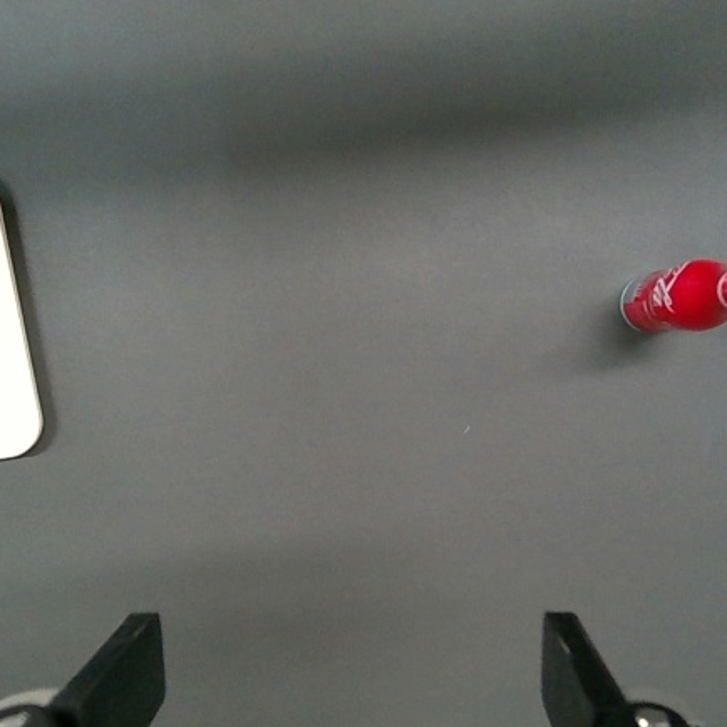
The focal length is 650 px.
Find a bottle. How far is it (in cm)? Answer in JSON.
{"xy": [701, 293], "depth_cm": 43.1}
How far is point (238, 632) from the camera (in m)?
0.610
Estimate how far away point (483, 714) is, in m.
0.609
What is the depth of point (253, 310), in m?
0.585
